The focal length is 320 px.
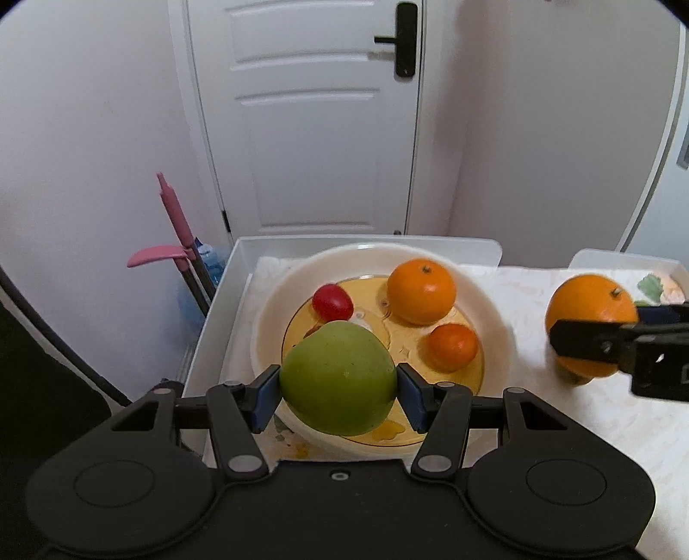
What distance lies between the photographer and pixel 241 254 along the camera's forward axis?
0.984ft

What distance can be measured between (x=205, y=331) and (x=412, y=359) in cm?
16.0

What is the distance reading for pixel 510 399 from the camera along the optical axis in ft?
0.288

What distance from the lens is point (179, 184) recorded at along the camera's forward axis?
0.963 metres

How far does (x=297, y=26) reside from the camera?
726mm

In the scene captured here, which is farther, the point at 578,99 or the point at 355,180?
the point at 355,180

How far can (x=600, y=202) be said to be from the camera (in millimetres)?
405

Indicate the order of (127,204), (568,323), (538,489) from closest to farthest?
(538,489)
(568,323)
(127,204)

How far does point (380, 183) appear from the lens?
3.808ft

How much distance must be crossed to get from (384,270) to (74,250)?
64.8cm

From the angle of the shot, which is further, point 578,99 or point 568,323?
point 578,99

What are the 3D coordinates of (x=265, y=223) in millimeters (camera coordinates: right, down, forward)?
(-312, -314, 1302)

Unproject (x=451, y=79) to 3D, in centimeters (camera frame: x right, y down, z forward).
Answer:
(36.7, -72.6, 83.9)

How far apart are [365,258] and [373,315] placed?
0.056 metres

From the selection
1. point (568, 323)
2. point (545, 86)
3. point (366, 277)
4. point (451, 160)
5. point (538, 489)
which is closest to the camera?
point (538, 489)

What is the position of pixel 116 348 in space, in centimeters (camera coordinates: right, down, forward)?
(-56.4, 12.6, 66.2)

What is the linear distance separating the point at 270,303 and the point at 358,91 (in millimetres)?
949

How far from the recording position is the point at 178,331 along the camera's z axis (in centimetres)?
100.3

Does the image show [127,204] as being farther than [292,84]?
No

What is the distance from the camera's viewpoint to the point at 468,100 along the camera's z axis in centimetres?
88.8

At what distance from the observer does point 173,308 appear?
975 millimetres

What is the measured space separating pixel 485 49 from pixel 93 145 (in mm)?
1114

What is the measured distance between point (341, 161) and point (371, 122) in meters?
0.185
